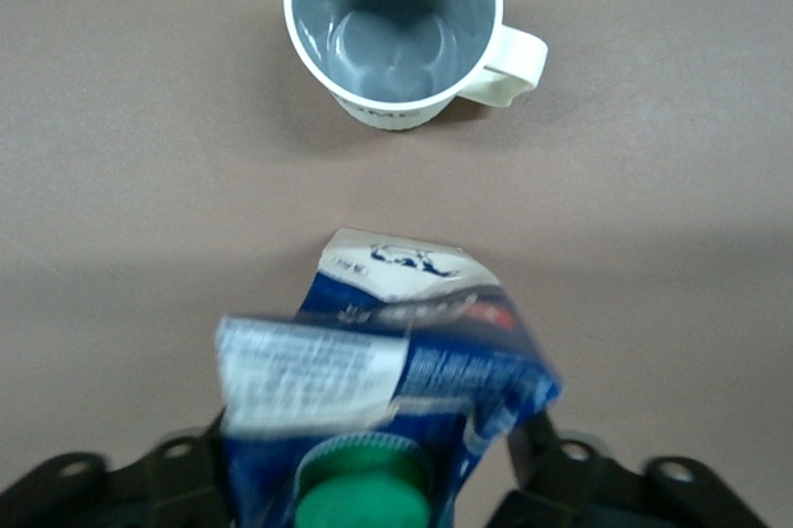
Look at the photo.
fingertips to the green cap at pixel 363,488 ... 0.059m
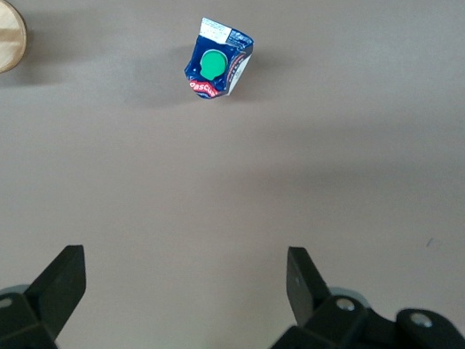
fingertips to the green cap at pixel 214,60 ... 0.309m
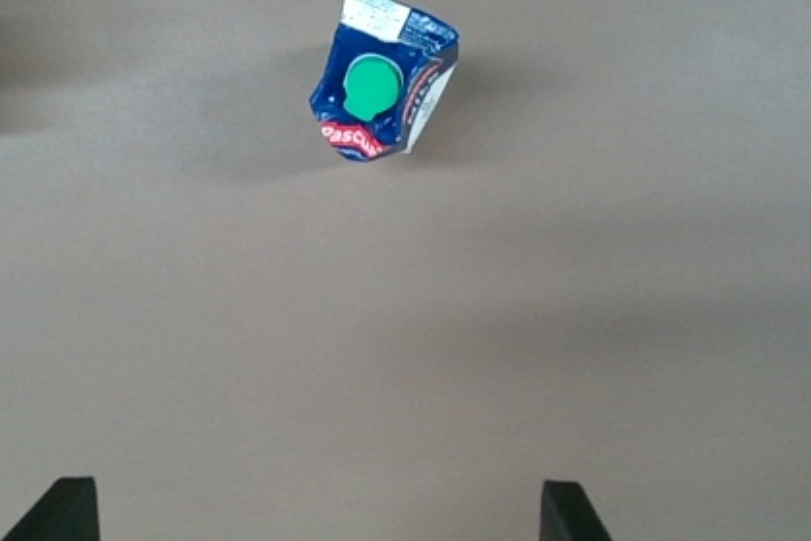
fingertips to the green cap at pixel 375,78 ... 0.309m
